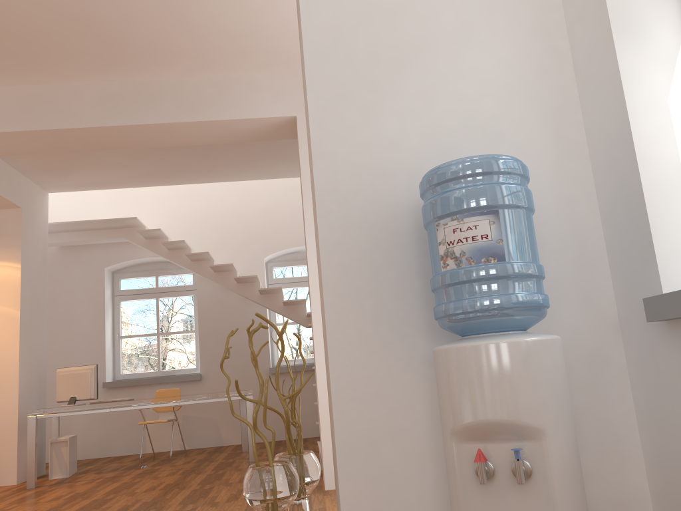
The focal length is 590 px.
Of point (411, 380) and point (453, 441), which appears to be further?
point (411, 380)

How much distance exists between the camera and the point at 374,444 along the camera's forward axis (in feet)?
6.93

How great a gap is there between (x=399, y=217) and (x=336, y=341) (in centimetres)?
54

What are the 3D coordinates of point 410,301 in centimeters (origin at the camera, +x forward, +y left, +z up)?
(222, -26, -17)

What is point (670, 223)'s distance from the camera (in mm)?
2022

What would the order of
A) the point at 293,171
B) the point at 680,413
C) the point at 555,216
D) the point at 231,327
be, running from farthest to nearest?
the point at 231,327 → the point at 293,171 → the point at 555,216 → the point at 680,413

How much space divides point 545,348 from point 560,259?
0.63 m

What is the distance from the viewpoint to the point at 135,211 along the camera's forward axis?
8.74 meters

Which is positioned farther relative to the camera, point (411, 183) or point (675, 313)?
point (411, 183)

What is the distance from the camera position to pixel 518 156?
7.77ft

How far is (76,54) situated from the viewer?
4.51 metres

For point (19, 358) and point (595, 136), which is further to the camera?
point (19, 358)

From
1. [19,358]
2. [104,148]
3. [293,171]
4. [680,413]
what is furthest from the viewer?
[293,171]

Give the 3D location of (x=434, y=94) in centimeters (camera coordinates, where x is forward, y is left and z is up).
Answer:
(240, -38, 65)

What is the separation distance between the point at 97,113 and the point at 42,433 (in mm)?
4039

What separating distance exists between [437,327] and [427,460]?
480 mm

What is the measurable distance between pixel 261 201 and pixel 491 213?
7.25 meters

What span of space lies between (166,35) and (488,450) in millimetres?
3819

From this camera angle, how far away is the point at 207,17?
419 cm

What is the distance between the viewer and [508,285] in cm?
181

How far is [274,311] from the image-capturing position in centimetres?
805

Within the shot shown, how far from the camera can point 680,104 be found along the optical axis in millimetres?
2117

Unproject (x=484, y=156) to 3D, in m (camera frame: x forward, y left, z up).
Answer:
(1.90, -0.46, 0.32)
